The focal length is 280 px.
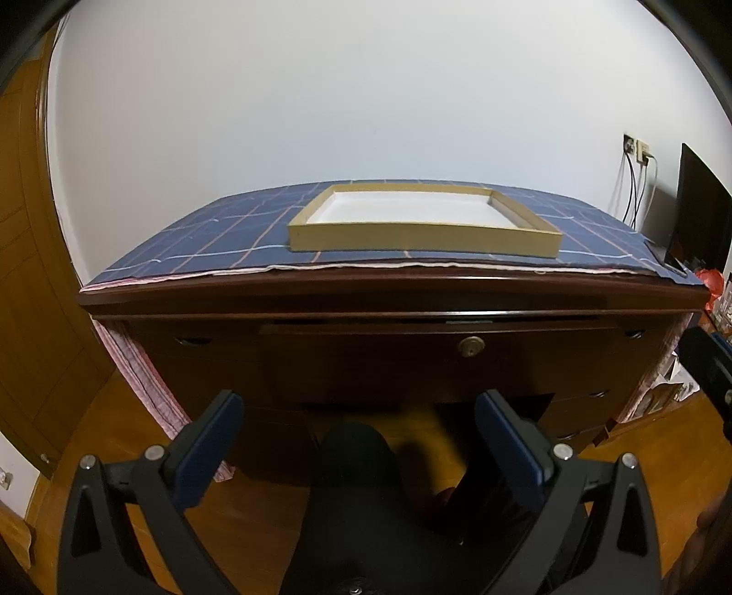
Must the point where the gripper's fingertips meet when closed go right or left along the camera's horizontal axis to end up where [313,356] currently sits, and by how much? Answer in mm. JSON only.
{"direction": "left", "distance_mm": 46}

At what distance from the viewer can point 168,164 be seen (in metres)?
0.651

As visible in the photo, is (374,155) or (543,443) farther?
(374,155)

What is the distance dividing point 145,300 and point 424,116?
0.723 meters

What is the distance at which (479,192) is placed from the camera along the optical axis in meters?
0.449

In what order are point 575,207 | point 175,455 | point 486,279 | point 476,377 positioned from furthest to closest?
1. point 575,207
2. point 476,377
3. point 486,279
4. point 175,455

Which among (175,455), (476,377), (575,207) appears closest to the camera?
(175,455)

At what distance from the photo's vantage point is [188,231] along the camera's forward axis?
1.355 ft

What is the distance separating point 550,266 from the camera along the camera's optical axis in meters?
0.234

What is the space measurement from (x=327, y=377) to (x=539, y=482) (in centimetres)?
25.5

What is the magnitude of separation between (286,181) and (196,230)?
15.06 inches

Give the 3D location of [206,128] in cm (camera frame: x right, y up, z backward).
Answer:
(-44.2, 53.0, -59.4)

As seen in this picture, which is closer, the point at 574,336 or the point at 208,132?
the point at 574,336

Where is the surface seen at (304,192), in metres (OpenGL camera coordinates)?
(-0.121, 0.266, -0.580)

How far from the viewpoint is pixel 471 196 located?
17.79 inches

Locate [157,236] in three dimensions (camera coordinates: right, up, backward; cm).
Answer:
(-38.6, 14.2, -42.3)

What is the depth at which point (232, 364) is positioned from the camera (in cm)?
36.5

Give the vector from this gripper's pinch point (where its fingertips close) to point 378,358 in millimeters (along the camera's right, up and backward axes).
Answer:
(21, -14, -151)

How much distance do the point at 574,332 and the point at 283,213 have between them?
0.452 meters

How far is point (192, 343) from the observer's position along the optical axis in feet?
1.167

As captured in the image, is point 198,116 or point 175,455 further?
point 198,116

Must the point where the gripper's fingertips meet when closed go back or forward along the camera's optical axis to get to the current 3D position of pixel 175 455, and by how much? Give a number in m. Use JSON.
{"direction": "back", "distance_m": 0.068}

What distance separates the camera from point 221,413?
90mm

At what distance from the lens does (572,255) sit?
0.256m

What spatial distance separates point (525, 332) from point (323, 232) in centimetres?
23.4

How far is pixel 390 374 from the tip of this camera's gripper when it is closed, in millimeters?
170

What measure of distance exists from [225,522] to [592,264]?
1069mm
